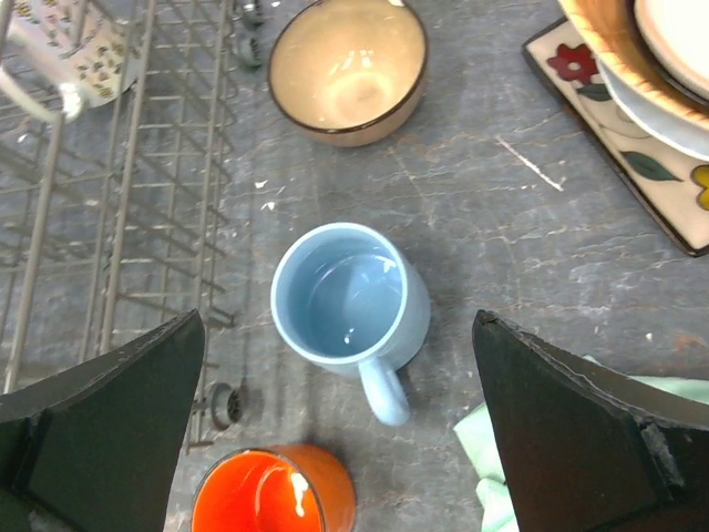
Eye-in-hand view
Operator: Left or right: which way must the jaws travel to line up with the orange mug at (x=277, y=488)?
Robot: left
Operator: Quick check: fingertips to the light-blue mug at (x=349, y=296), along the approach axis, how far?
Robot: ~5.6 inches
Operator: What's the forward offset of the orange mug at (x=277, y=488) from the fingertips along the tool axis?
Robot: ~0.4 inches
